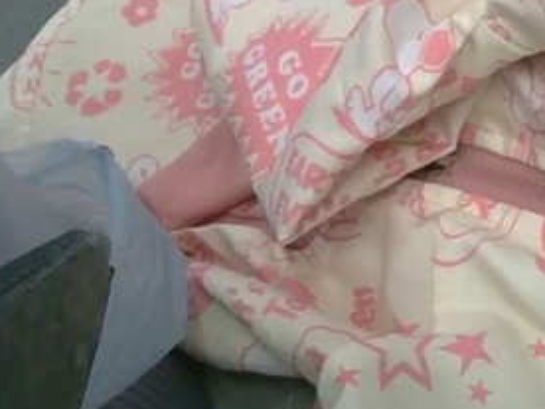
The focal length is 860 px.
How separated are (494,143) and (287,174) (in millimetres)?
71

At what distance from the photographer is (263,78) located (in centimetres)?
31.0

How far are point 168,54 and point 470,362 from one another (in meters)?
0.209

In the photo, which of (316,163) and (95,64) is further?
(95,64)

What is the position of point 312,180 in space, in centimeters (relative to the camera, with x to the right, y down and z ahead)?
(1.3, -0.7, 25.1)

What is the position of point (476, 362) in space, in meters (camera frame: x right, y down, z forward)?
(0.060, 0.046, 0.246)

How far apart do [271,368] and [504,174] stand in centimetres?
10.1

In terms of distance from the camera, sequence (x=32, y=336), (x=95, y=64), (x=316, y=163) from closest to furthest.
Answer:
(x=32, y=336) < (x=316, y=163) < (x=95, y=64)

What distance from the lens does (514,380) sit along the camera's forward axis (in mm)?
246

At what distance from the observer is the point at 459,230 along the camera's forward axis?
265 millimetres

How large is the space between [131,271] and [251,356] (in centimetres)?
5.9

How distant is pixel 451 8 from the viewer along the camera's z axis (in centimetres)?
23.8

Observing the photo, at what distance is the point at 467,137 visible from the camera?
28.2 centimetres

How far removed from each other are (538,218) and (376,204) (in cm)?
5.4

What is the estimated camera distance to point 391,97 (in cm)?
23.8

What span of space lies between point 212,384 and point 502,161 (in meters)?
0.137

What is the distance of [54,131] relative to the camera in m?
0.390

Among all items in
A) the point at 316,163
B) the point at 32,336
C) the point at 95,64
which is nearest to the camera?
the point at 32,336

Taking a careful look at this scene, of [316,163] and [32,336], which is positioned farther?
[316,163]

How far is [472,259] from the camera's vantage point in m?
0.259

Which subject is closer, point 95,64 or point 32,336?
point 32,336

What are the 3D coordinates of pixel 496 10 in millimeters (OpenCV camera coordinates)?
(62, -53, 228)

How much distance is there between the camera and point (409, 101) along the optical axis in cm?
23.9
